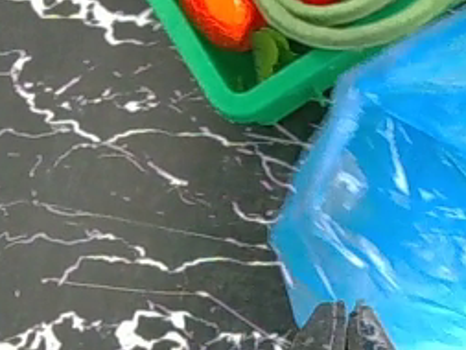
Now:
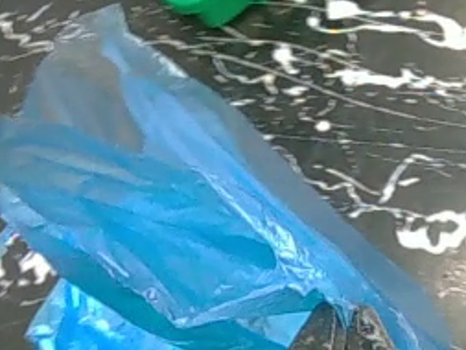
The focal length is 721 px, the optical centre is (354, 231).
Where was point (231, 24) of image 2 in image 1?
[283, 123]
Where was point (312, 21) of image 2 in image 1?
hidden
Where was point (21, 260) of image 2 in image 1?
out of view
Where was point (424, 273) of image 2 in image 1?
out of view
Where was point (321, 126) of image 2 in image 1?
hidden
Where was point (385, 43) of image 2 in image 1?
hidden
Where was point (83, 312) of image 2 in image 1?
out of view
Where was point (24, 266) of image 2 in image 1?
out of view
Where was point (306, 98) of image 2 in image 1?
hidden
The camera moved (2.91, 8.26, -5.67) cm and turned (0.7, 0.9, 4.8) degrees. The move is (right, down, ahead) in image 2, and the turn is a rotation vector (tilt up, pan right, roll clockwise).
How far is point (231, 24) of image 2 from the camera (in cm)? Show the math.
Match in image 1: (283, 123)
Lens distortion: small
Without the rotation = (283, 123) rotated by (-0.7, -0.9, -4.8) degrees = (263, 139)
Parallax in y = 139 - 24 = 115 px
Pixels from centre = 139 - 231 = -92 px
Depth = (focal length · move down - pixels from centre · move ahead) / parallax = (721 · 8.26 - (-92) · (-5.67)) / 115 = (5955.46 - 521.64) / 115 = 5433.82 / 115 = 47.3 cm
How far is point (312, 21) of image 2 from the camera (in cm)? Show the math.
Match in image 1: hidden, so can't triangulate
Depth ≈ 46.9 cm
